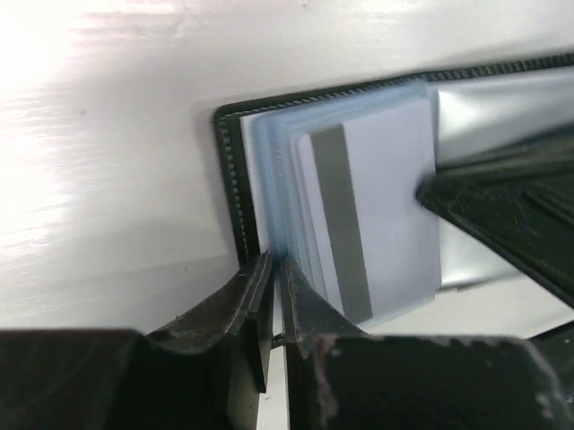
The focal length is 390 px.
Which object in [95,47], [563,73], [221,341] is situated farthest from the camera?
[563,73]

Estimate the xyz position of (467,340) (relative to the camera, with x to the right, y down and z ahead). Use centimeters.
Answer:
(1.5, 1.1, 3.3)

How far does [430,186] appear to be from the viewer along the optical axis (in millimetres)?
148

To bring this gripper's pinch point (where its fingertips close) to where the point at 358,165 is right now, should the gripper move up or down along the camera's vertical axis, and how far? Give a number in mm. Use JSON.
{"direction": "up", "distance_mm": 37}

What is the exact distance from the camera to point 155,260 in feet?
0.46

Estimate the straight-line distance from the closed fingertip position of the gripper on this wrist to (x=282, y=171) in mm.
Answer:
36

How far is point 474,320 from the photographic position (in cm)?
21.7

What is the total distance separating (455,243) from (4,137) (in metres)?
0.17

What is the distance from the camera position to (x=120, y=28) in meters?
0.11

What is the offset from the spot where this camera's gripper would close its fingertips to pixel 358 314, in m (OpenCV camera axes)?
(0.035, 0.025, 0.019)

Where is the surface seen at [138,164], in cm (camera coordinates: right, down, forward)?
(-4.8, -1.6, 12.6)

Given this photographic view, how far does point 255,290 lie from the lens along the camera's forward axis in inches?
4.32

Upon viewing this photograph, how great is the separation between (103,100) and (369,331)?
0.15 meters

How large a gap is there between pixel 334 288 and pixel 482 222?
61 millimetres

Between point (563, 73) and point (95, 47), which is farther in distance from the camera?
point (563, 73)

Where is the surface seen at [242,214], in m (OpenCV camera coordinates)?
(-0.016, 0.000, 0.142)

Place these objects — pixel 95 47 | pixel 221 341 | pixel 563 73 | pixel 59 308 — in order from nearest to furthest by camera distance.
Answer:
pixel 221 341, pixel 95 47, pixel 59 308, pixel 563 73

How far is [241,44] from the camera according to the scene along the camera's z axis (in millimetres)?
125

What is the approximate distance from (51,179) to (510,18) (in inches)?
7.15

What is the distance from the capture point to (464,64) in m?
0.16

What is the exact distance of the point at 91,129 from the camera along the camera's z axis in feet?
0.39

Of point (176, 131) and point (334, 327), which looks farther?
point (176, 131)

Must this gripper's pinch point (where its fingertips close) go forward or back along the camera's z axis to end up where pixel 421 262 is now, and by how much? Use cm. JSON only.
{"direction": "forward", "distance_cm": 2.1}

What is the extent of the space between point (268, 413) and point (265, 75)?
0.498 feet

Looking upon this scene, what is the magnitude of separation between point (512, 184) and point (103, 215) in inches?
5.46

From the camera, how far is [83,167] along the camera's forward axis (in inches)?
4.74

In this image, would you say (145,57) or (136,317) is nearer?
(145,57)
